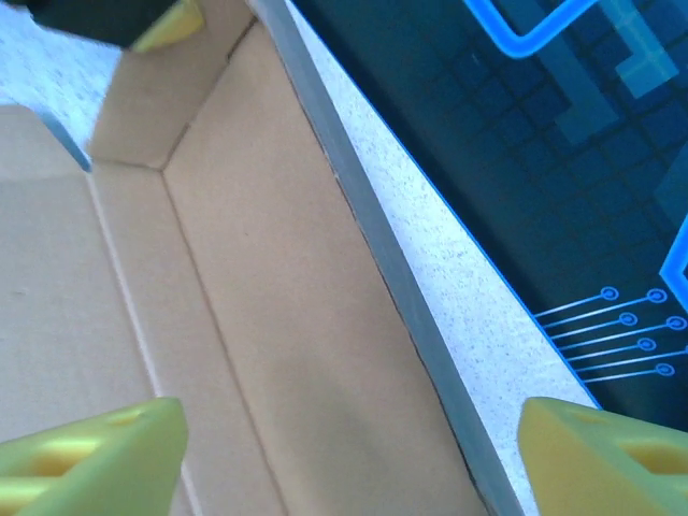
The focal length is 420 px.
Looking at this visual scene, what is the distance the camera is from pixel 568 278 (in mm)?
485

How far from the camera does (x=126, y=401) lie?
247mm

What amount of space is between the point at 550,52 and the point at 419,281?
0.805 feet

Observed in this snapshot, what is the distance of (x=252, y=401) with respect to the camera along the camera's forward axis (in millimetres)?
282

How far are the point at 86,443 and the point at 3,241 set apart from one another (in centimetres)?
23.9

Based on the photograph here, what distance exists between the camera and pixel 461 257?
484mm

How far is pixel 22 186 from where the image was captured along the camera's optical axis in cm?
26.0

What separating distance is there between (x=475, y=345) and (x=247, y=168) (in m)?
0.31

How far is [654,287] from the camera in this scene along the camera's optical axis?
433 mm

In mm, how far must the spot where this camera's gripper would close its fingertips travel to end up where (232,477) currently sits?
209

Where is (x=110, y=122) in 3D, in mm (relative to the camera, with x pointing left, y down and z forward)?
(144, -86, 255)

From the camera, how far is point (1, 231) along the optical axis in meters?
0.25

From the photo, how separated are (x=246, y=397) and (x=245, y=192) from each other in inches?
5.38

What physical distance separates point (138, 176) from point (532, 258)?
1.393 ft

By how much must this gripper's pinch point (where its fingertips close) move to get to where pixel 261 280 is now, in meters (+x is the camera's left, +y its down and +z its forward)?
(0.052, -0.024, 0.160)

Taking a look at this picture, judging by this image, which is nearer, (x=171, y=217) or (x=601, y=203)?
(x=171, y=217)

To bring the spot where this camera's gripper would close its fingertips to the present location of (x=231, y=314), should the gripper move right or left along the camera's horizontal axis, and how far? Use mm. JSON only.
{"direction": "left", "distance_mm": 77}

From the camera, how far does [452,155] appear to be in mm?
492

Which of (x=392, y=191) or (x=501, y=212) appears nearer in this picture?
(x=392, y=191)

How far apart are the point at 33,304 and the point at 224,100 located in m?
0.16

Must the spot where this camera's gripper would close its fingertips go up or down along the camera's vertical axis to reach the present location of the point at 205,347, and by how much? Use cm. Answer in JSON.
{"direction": "down", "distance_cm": 2.3}

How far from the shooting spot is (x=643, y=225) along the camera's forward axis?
1.344ft

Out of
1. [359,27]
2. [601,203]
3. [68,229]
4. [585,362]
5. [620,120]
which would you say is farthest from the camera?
[585,362]

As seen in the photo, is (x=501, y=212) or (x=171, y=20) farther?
(x=501, y=212)

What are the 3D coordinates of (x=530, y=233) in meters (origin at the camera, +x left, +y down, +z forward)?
(-0.214, -0.033, 0.485)

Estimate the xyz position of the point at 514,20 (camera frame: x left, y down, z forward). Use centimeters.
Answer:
(-15.6, -22.4, 38.6)

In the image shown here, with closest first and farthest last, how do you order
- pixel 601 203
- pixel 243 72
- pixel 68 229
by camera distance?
1. pixel 243 72
2. pixel 68 229
3. pixel 601 203
